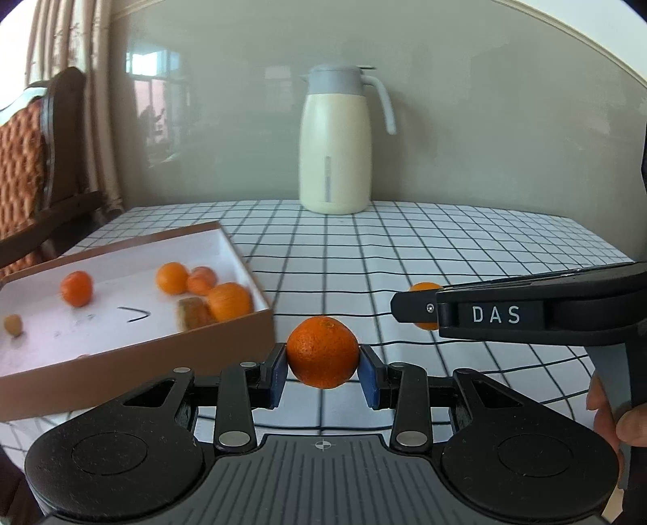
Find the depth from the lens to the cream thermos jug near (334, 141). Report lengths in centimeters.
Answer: around 46.4 cm
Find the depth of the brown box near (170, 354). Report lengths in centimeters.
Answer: around 17.6 cm
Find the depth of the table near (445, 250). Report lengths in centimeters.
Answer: around 40.3 cm
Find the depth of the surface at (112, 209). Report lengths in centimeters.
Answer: around 61.8 cm
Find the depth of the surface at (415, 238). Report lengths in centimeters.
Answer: around 43.8 cm
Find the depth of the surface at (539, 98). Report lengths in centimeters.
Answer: around 49.6 cm
